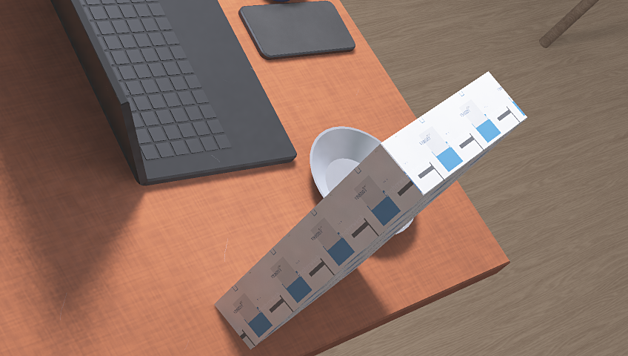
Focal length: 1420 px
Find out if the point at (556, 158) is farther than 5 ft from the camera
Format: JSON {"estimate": true}
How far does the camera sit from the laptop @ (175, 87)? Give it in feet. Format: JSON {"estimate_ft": 4.9}
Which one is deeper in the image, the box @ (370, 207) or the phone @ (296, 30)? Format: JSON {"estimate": "phone"}
